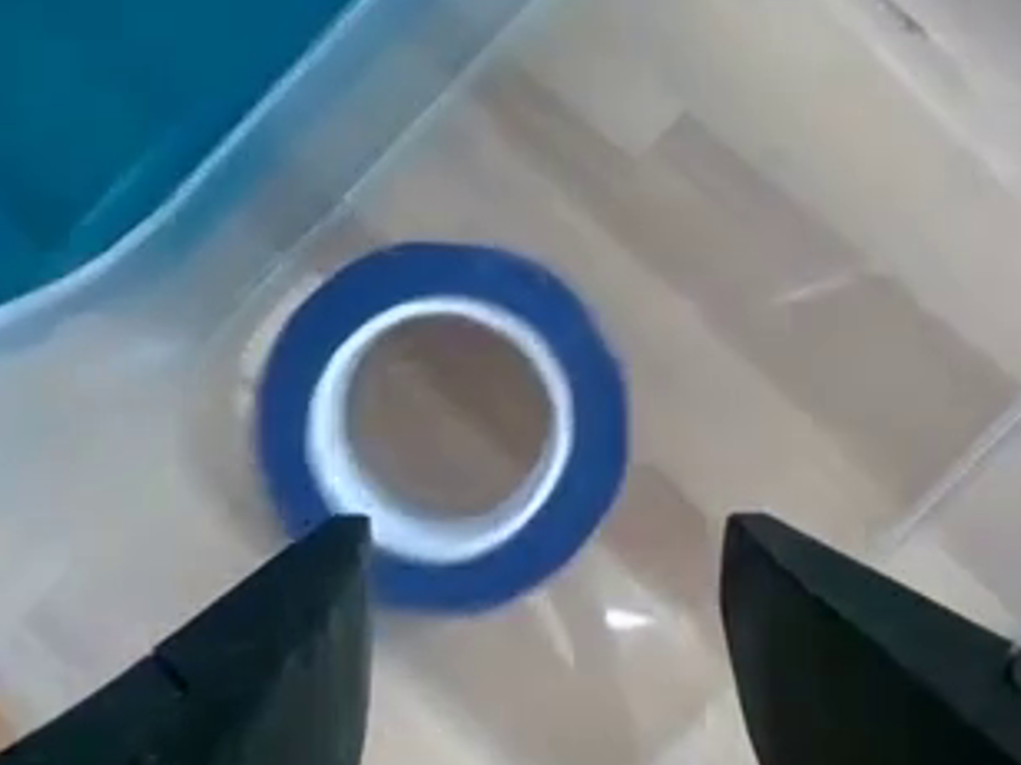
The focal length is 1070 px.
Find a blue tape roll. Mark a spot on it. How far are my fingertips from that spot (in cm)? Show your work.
Where the fingertips would meet: pixel (565, 553), depth ≈ 10.9 cm
Blue tape roll: pixel (459, 564), depth ≈ 17.5 cm
Forward = object depth − fingertip depth = 17.5 − 10.9 = 6.6 cm
Right of the fingertips ≈ -1.1 cm
Down from the fingertips ≈ 1.3 cm
Total distance = √(forward² + right² + down²) = √(6.6² + (-1.1)² + 1.3²) = 6.8 cm
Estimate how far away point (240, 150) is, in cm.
20.3
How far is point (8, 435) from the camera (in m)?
0.208
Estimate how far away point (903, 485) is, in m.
0.203
